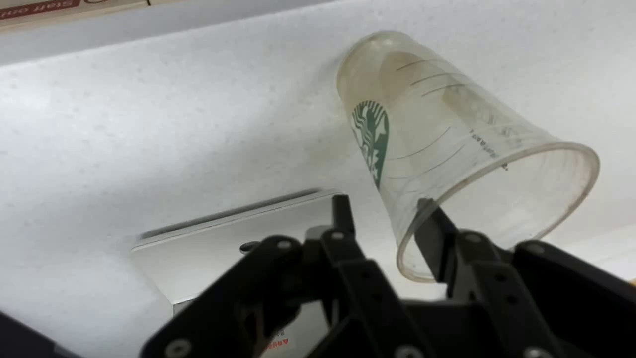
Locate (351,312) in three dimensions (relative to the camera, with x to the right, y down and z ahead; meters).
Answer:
(0.008, 0.031, 0.087)

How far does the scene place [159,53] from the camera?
213 millimetres

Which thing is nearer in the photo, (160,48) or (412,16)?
(160,48)

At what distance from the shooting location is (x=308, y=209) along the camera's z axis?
0.325 meters

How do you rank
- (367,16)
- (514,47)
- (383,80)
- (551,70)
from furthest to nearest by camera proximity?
(551,70), (514,47), (367,16), (383,80)

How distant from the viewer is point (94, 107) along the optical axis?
0.224 metres

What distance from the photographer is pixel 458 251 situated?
0.393 ft

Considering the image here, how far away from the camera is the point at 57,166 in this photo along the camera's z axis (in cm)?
24.5

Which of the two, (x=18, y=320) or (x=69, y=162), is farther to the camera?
(x=18, y=320)

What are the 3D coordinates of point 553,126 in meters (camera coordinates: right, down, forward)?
(0.232, -0.055, 0.362)

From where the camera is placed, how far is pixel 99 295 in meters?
0.358

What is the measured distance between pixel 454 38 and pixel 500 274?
0.211 metres

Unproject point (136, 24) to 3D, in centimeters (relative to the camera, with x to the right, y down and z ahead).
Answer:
(-9.9, -8.5, 19.9)

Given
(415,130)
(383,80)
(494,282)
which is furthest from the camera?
(383,80)

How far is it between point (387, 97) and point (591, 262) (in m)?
0.702

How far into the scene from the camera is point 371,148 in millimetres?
196

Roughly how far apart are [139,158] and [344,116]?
15.2cm

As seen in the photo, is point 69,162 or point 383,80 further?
point 69,162

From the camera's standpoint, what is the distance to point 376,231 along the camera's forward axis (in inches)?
16.15

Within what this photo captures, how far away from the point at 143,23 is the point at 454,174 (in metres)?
0.180

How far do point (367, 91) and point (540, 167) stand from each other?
10.0cm

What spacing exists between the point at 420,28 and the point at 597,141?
29.2cm

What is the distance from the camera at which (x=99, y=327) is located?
0.397 m
